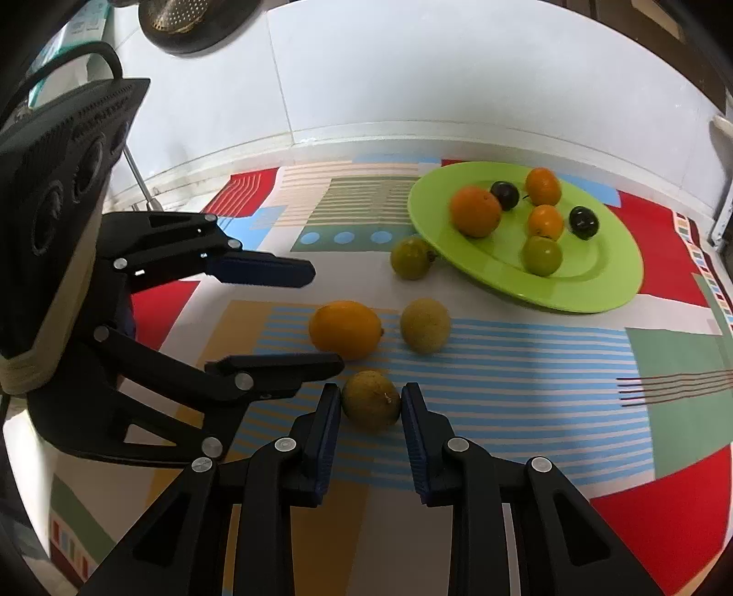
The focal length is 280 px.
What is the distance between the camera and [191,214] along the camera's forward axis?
12.9 centimetres

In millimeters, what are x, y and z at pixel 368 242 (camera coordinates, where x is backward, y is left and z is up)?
(-219, 2, 58)

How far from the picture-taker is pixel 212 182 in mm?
357

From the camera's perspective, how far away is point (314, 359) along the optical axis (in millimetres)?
113

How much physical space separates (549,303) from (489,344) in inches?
1.71

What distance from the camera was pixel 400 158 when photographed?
0.292 meters

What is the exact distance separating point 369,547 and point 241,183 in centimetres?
40.5

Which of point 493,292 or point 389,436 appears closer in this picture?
point 389,436

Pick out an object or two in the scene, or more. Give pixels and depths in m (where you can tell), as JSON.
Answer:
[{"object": "green fruit", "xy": [411, 257], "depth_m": 0.175}, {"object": "green plate", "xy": [609, 284], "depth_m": 0.148}, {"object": "strainer", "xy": [192, 23]}, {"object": "brownish-yellow fruit", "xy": [370, 400], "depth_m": 0.109}, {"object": "yellow fruit", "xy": [424, 324], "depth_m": 0.140}]

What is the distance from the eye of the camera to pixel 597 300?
0.455ft

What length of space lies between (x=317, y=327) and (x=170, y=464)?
0.313ft

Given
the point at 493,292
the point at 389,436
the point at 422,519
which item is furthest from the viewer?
the point at 493,292

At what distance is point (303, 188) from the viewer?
0.300m

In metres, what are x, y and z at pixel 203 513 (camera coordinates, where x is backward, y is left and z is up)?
(-0.044, 0.038, -0.045)

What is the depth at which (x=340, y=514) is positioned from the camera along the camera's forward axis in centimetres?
10.3

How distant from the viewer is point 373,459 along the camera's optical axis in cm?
11.9

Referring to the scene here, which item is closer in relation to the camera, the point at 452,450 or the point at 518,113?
the point at 452,450

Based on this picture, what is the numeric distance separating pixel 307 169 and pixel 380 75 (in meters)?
0.148
